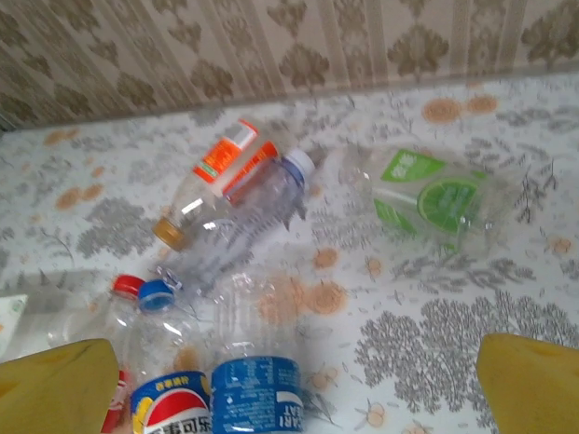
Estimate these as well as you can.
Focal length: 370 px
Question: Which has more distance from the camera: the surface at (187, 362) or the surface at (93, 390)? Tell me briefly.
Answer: the surface at (187, 362)

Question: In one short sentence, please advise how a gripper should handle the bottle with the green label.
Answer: Grasp it gently around the body, as its thin plastic may crumple under firm pressure.

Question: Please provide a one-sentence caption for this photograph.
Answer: Several clear plastic bottles with colourful labels lie on a floral-patterned surface.

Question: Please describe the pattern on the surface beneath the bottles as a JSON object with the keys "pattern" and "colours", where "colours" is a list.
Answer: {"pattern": "floral", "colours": ["white", "grey", "orange"]}

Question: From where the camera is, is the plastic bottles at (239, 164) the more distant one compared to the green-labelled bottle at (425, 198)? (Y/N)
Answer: Y.

